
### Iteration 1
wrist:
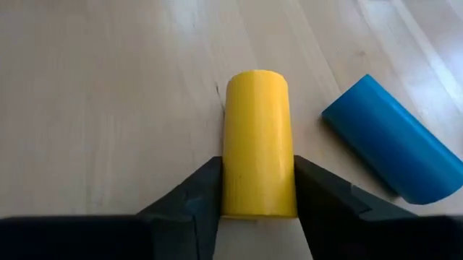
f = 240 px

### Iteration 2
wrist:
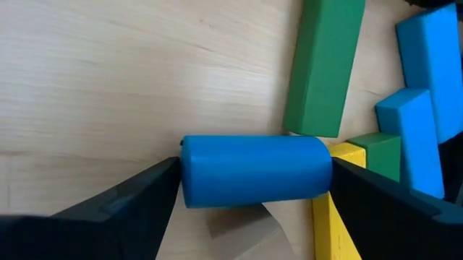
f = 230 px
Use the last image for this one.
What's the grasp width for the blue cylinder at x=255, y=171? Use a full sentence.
The blue cylinder at x=255, y=171 is approximately 28 mm in width.
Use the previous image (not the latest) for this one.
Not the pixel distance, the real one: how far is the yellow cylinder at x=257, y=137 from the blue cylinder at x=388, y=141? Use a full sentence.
distance from the yellow cylinder at x=257, y=137 to the blue cylinder at x=388, y=141 is roughly 59 mm
